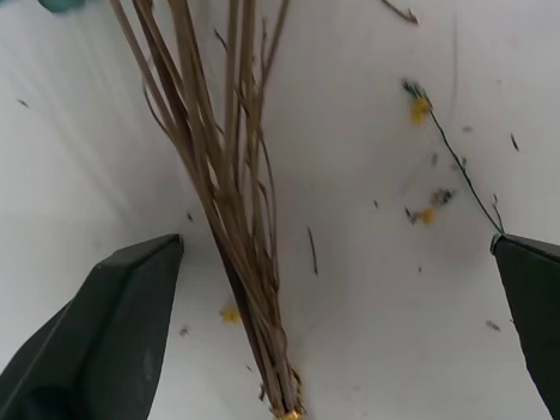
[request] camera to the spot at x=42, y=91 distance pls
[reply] Approx. 10.3 centimetres
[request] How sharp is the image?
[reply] Rather soft and slightly blurry.
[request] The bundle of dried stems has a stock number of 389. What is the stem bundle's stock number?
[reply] 389
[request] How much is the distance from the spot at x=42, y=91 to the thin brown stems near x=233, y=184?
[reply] Approx. 4.6 centimetres
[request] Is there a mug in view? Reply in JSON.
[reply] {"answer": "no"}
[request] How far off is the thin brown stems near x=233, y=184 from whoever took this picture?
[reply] Approx. 10.4 centimetres
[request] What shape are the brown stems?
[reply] They are long, thin and mostly straight, fanning out slightly towards the top.
